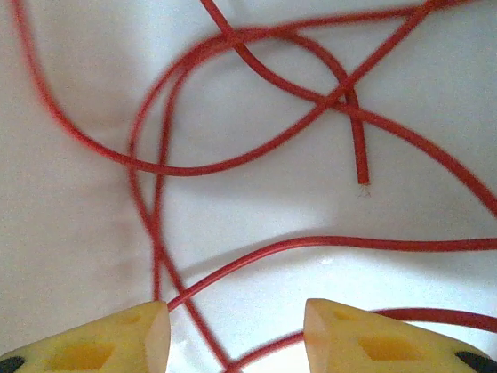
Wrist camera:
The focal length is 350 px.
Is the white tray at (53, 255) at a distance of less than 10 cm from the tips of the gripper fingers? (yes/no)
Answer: yes
